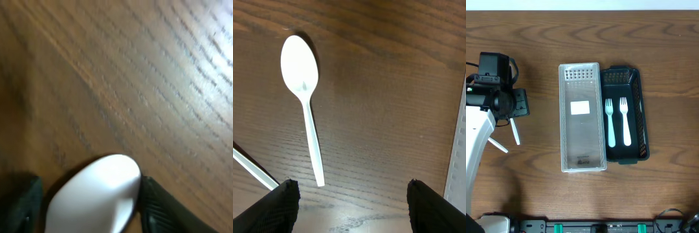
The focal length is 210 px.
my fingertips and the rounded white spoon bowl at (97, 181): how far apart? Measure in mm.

8

